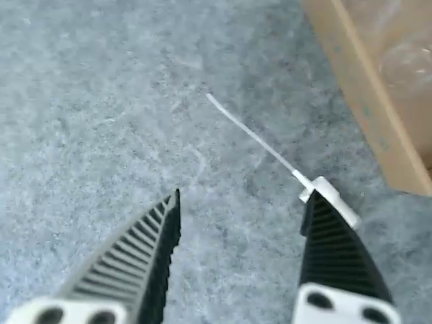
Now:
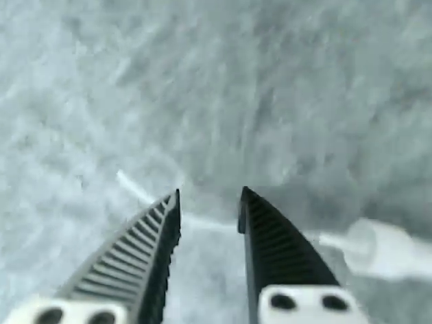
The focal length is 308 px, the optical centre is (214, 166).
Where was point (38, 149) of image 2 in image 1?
[133, 148]
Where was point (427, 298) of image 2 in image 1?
hidden
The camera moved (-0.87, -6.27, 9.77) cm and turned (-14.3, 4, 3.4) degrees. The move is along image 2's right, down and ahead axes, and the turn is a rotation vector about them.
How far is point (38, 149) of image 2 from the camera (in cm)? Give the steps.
Same point in image 1: (133, 148)
Lens distortion: small
Without the rotation = (133, 148) rotated by (14.3, -4, -3.4) degrees = (102, 73)
Shift in y = 73 - 149 = -76 px
Pixels from centre = 73 - 166 = -93 px
Depth = (focal length · move down - pixels from centre · move ahead) / shift = (308 · (-6.27) - (-93) · 9.77) / (-76) = (-1931.16 - (-908.61)) / (-76) = -1022.55 / (-76) = 13.5 cm
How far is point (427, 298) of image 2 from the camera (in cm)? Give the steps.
Same point in image 1: hidden, so can't triangulate
Depth by eye ≈ 14.8 cm
